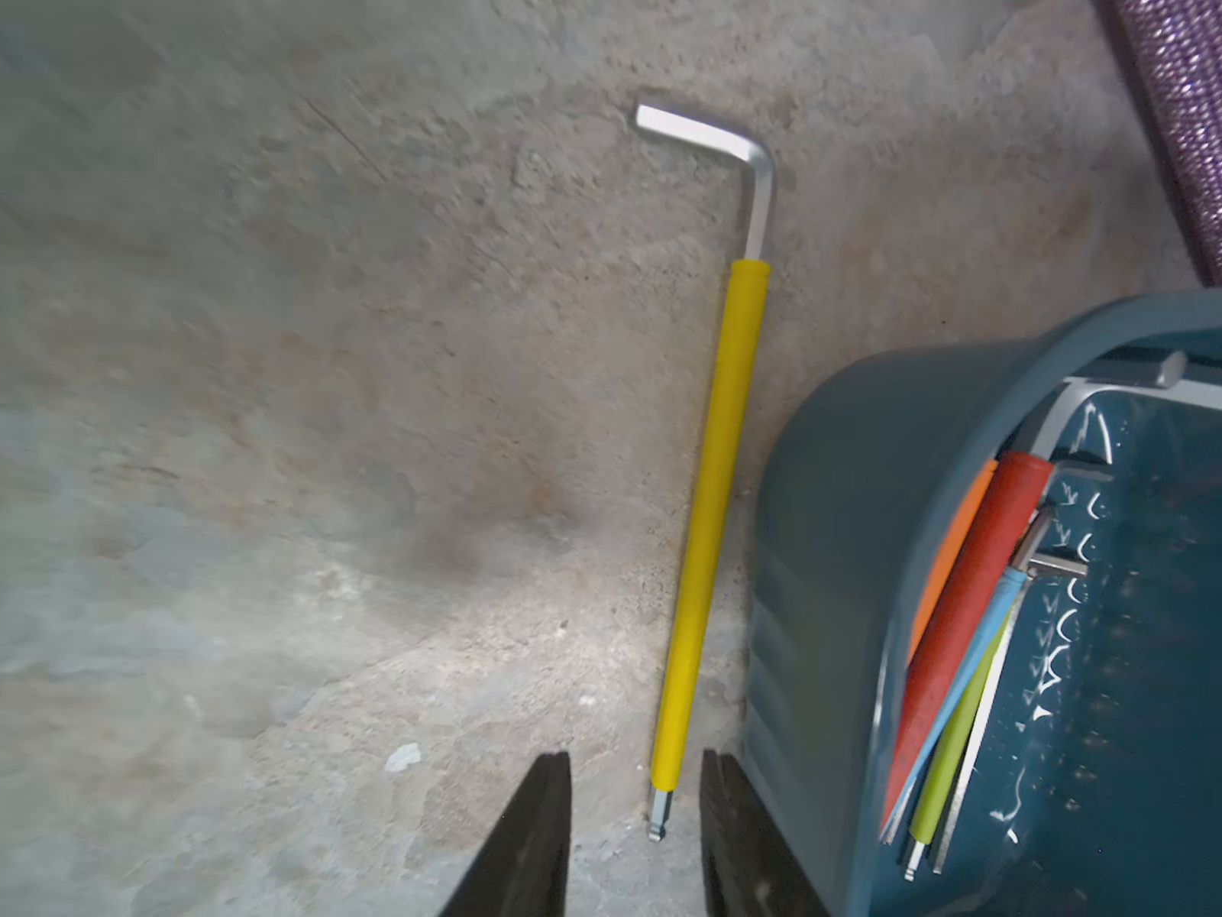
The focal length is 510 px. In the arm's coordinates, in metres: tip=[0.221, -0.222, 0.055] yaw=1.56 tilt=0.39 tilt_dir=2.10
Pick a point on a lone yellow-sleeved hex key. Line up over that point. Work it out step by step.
Lone yellow-sleeved hex key: at (707, 516)
Spot straight below the gripper: (590, 624)
Gap right in the image ≈ 0.029 m
Gap up in the image ≈ 0.028 m
Image right, in the arm's axes = (cos(yaw), sin(yaw)) = (cos(1.56), sin(1.56)) = (0.011, 1.000)
Image up, in the arm's axes = (-sin(yaw), cos(yaw)) = (-1.000, 0.011)
Move = gap right × image right + gap up × image up = 0.029 × (0.011, 1.000) + 0.028 × (-1.000, 0.011) = (-0.028, 0.029) m
New position = tip + move = (0.221, -0.222) + (-0.028, 0.029) = (0.193, -0.193) m
Length of the move = √((-0.028)² + 0.029²) = 0.040 m
Lined up already (within 0.02 m)? 0.040 ≥ 0.02, so no
